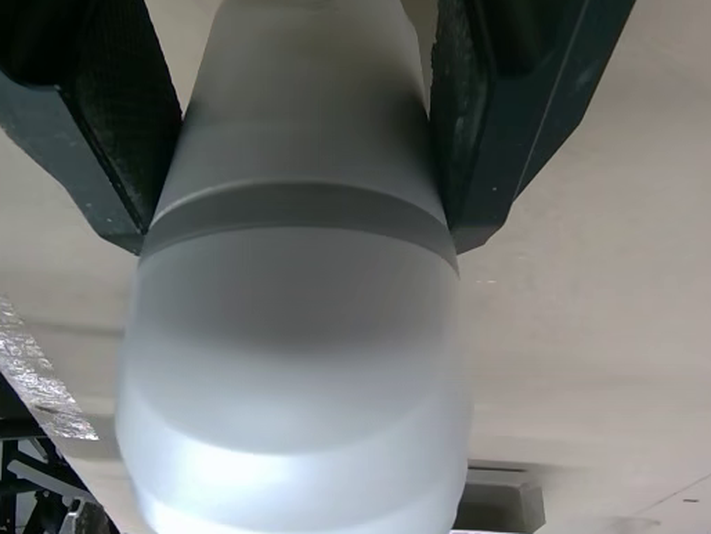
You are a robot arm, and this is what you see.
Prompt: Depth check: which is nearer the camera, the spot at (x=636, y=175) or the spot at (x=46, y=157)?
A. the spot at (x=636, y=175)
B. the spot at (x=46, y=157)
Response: B. the spot at (x=46, y=157)

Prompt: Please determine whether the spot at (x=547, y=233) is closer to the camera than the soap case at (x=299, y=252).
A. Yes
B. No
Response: B. No

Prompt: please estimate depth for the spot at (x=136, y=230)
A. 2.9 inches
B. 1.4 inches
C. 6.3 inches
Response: A. 2.9 inches

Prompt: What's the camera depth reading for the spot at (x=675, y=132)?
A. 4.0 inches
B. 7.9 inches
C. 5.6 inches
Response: C. 5.6 inches

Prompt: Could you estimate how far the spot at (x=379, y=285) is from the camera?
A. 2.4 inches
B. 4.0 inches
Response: A. 2.4 inches

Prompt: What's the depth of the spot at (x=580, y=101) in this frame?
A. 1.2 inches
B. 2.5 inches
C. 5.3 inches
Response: B. 2.5 inches

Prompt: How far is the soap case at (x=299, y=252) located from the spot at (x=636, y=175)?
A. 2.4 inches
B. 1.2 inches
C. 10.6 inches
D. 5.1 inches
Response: D. 5.1 inches

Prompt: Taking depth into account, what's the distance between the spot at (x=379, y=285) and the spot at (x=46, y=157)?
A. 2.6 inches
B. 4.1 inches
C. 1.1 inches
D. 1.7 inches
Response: D. 1.7 inches

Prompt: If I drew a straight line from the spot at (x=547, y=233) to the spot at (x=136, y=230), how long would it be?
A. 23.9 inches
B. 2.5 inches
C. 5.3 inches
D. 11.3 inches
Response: C. 5.3 inches

